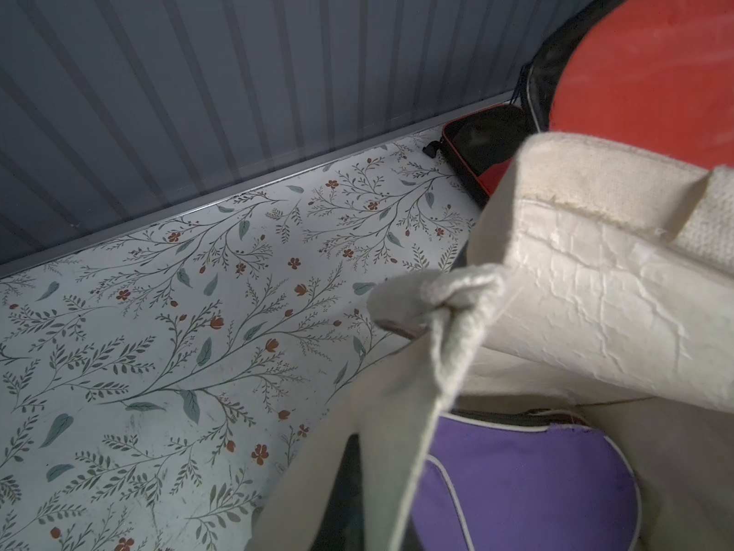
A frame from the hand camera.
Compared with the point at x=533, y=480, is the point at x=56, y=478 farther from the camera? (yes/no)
Yes.
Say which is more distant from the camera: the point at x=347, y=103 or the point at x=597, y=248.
The point at x=347, y=103.
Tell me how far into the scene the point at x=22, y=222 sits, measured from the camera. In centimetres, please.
~39.6 cm.
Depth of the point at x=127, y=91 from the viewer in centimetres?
~34.6 cm.
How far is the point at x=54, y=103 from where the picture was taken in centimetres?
~32.4 cm.
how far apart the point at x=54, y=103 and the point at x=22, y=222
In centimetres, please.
~17.3 cm.
